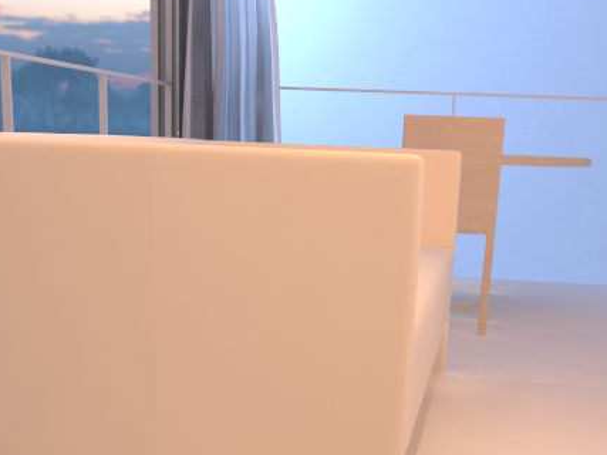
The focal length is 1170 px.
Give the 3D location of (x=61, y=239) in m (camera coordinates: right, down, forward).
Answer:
(-0.21, 0.01, 1.05)

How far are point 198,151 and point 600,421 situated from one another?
866mm

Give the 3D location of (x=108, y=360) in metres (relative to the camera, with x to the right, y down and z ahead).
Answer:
(-0.17, 0.12, 1.05)

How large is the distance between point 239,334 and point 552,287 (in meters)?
2.40

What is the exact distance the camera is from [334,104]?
9653mm

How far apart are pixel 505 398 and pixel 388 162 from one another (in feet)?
2.85

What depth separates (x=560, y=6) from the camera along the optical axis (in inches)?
368

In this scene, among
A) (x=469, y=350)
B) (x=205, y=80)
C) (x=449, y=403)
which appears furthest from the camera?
(x=205, y=80)

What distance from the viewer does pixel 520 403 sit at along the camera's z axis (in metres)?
1.75

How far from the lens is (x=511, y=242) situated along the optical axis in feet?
31.1

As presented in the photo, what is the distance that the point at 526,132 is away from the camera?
30.9 feet

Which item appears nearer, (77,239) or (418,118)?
(77,239)

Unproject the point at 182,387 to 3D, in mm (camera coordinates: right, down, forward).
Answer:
(-107, 138, 1037)

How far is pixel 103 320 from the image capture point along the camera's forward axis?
1.04 meters

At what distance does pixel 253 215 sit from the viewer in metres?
1.02

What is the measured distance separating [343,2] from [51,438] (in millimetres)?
8737

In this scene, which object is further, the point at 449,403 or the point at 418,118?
the point at 418,118

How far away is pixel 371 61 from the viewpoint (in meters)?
9.59

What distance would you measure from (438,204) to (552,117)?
766cm

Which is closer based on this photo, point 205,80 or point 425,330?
point 425,330

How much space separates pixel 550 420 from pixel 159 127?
6.71 feet

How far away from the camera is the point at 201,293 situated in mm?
1030

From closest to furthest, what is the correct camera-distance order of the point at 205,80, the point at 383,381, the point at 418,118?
the point at 383,381, the point at 418,118, the point at 205,80
